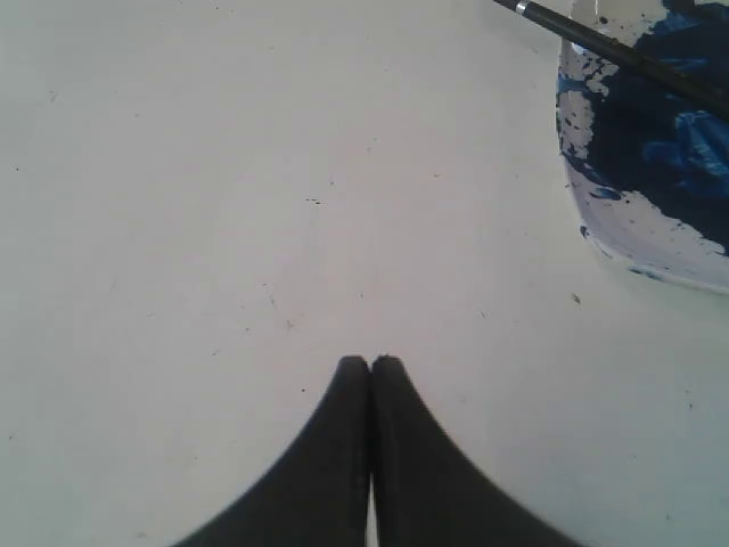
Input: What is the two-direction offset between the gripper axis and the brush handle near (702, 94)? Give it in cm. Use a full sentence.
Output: The in-plane displacement from the gripper axis to the brush handle near (702, 94) amounts to 17.2 cm right and 4.4 cm up.
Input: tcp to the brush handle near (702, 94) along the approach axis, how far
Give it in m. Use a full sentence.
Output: Counting only the direction the gripper points, the brush handle near (702, 94) is ahead of the jaw tips by 0.198 m.
